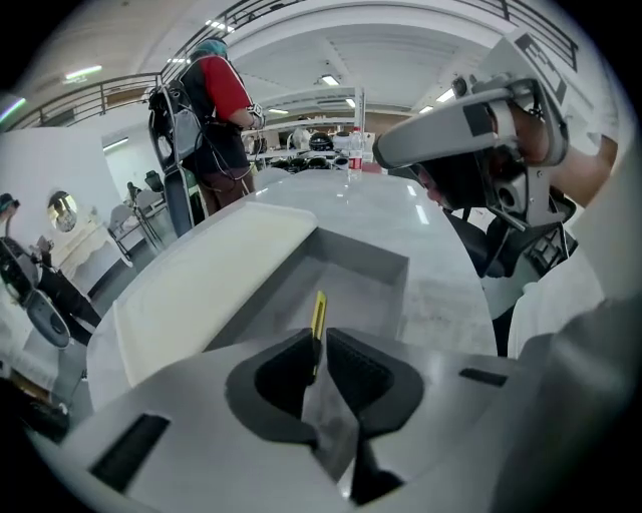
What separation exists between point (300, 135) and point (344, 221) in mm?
2811

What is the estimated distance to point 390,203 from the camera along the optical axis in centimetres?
42.1

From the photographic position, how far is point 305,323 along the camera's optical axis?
166 millimetres

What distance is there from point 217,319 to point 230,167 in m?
0.844

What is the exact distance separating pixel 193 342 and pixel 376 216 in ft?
1.299

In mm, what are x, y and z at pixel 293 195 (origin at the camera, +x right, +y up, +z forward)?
(-95, 207, 491)

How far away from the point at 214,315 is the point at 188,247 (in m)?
0.121

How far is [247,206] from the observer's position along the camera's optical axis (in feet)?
0.769

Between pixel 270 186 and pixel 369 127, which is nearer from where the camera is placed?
pixel 270 186

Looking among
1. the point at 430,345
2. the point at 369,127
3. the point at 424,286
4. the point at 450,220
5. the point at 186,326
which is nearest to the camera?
the point at 186,326

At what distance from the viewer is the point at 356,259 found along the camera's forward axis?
20.1 centimetres

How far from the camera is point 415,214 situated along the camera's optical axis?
369 millimetres

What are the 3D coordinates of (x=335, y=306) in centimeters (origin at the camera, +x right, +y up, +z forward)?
(1.8, -6.1, 18.0)

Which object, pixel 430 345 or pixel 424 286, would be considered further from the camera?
pixel 424 286

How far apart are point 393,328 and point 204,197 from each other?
3.478 feet

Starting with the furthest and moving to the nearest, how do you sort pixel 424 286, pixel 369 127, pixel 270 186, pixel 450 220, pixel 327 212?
pixel 369 127 > pixel 450 220 > pixel 270 186 > pixel 327 212 > pixel 424 286

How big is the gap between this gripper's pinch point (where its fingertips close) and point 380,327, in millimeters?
79

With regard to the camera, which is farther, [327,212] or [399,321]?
[327,212]

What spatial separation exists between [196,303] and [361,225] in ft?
1.036

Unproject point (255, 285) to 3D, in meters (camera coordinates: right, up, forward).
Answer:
(-0.060, -0.026, 0.130)

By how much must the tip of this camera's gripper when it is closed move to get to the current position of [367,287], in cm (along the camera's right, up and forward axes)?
(5.5, 1.1, 8.8)

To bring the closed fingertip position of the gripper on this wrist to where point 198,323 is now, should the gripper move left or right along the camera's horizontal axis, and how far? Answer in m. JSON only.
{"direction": "left", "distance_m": 0.108}

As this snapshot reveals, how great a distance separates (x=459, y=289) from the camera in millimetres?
188

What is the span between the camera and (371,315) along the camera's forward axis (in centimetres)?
16.8

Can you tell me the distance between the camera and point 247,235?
0.179 metres

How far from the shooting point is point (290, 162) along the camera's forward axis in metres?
2.182

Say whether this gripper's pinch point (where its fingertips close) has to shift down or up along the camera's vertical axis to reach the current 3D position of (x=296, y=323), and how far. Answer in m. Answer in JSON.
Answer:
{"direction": "down", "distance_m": 0.024}
